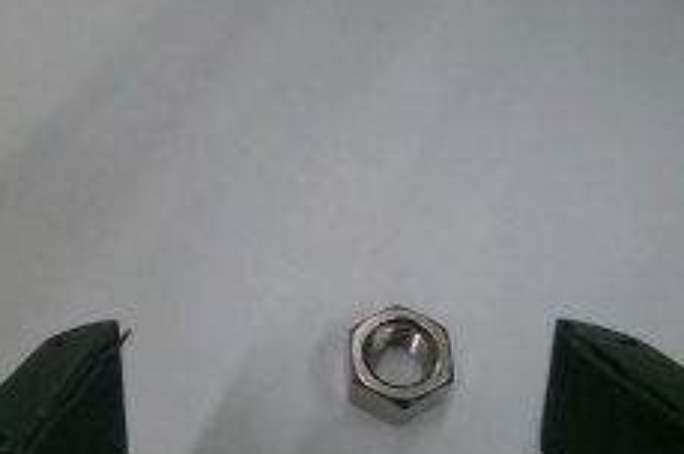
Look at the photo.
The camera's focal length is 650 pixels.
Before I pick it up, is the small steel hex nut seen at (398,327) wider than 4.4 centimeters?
No
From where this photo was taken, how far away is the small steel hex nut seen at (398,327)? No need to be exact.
5 inches
